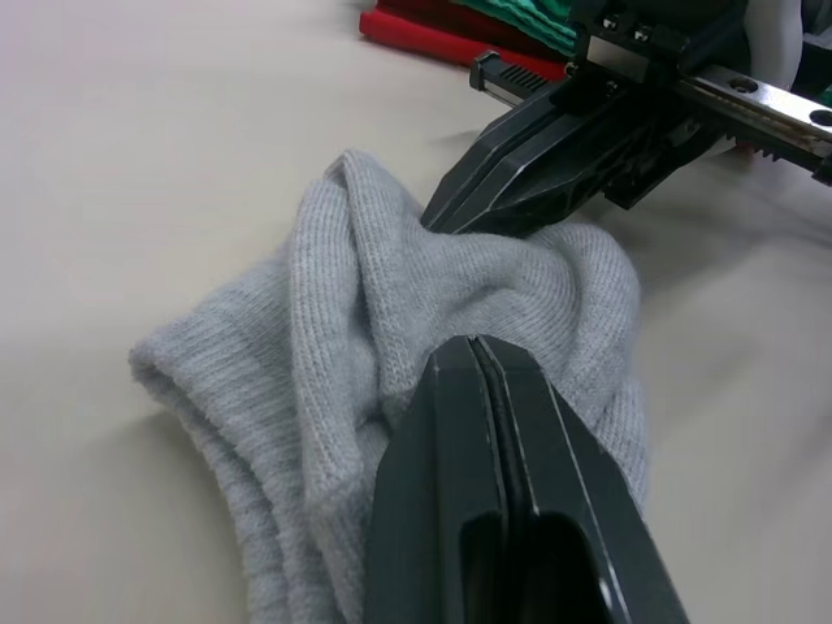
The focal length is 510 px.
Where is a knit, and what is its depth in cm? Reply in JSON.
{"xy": [290, 373], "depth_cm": 9.1}
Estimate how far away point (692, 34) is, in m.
0.128
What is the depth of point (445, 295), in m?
0.111
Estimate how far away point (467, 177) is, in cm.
13.4
